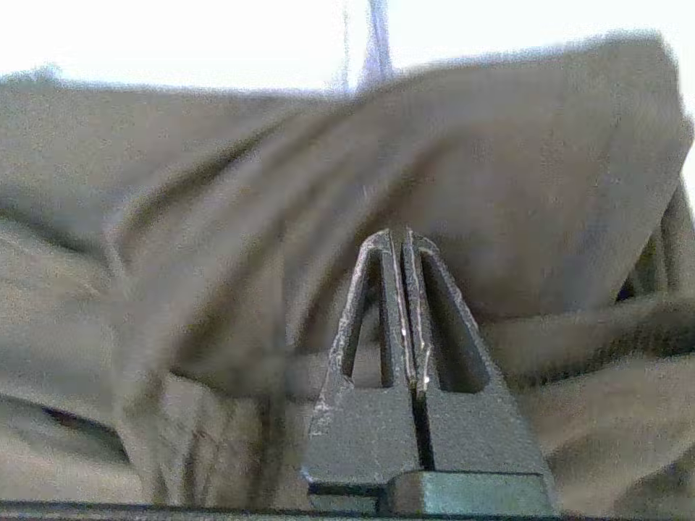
1. Quick one: the spot at pixel (549, 25) nearer the lens than the spot at pixel (25, 414)?
Yes
2. What's the depth of the spot at pixel (25, 396) in this frame?
~19.0 centimetres
3. For the spot at pixel (657, 32) and the spot at pixel (211, 37), which is farther from the camera?
The spot at pixel (211, 37)
4. How far from the camera would you say the spot at pixel (543, 24) is?
~16.2 centimetres
5. The spot at pixel (622, 23) — depth?
~15.6 centimetres
6. Estimate, in the real 3D scene, the distance from the spot at pixel (549, 25) to the spot at pixel (211, 37).
~12.6 centimetres
